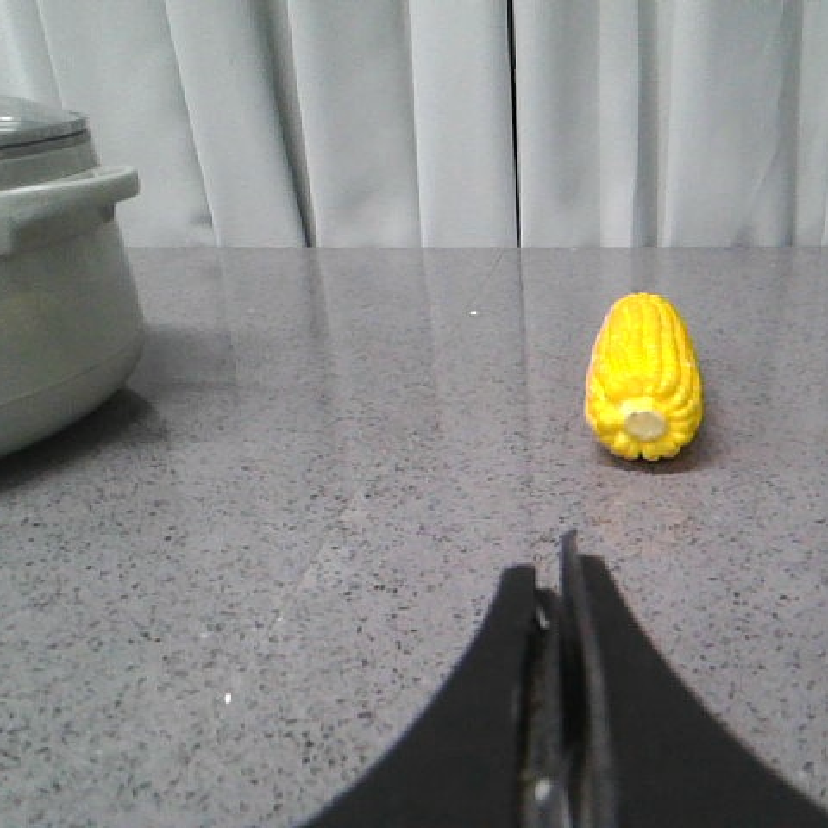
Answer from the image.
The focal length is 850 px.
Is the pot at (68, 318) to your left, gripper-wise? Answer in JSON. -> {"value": true}
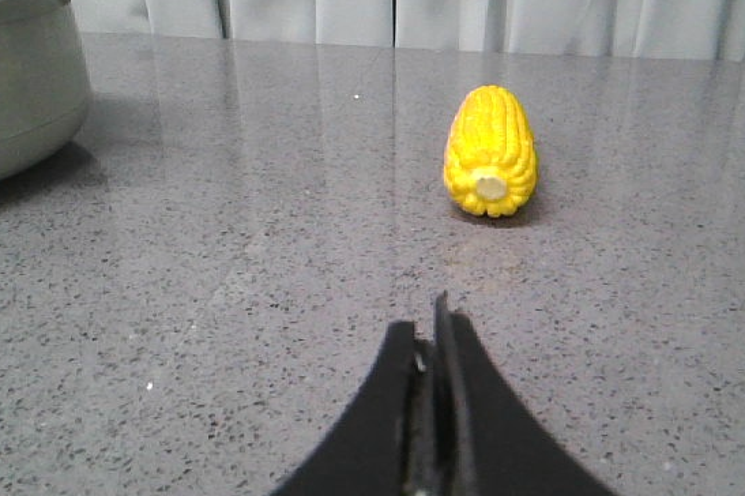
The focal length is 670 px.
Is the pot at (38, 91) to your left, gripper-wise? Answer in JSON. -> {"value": true}
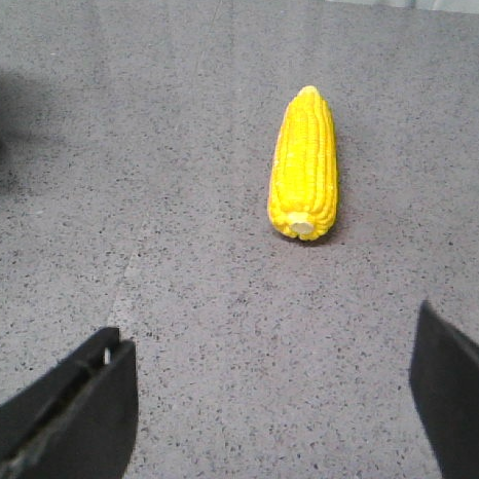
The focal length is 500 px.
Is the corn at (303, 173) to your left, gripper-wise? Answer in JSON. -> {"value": false}
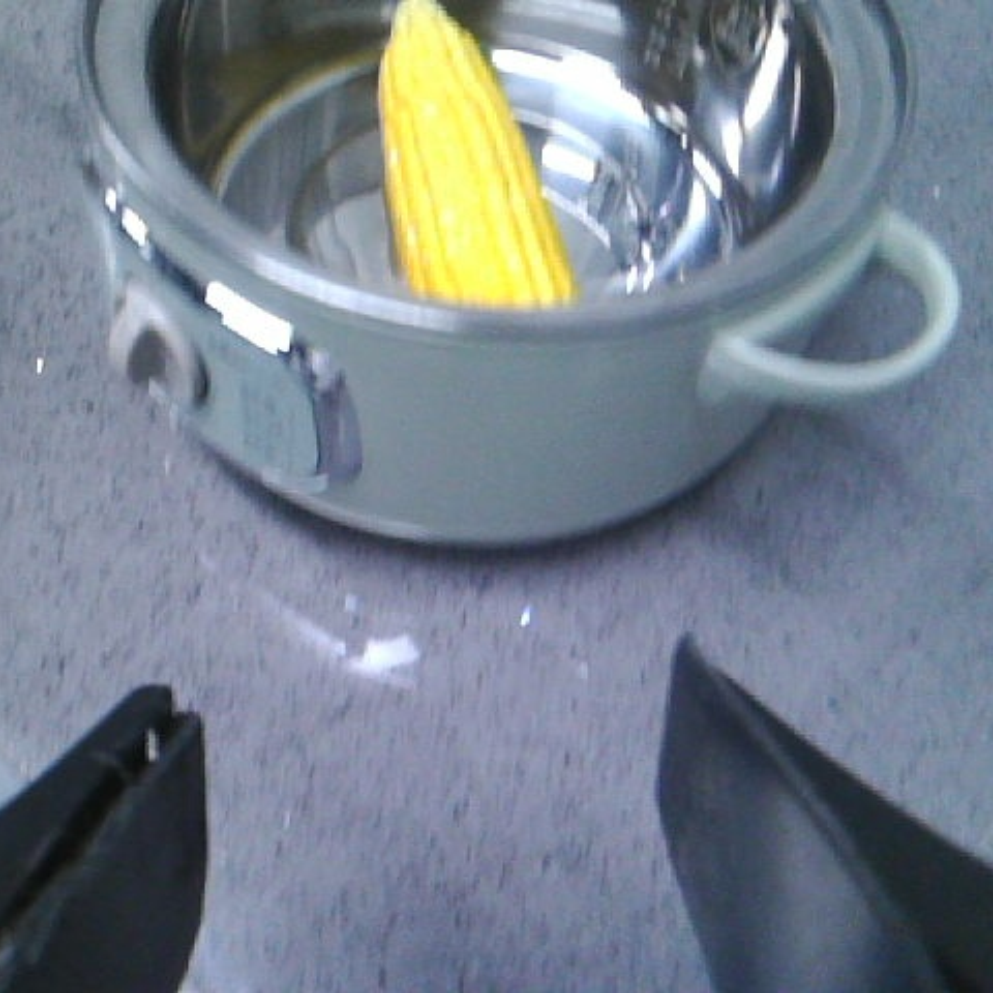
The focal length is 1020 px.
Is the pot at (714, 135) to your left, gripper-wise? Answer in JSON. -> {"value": false}
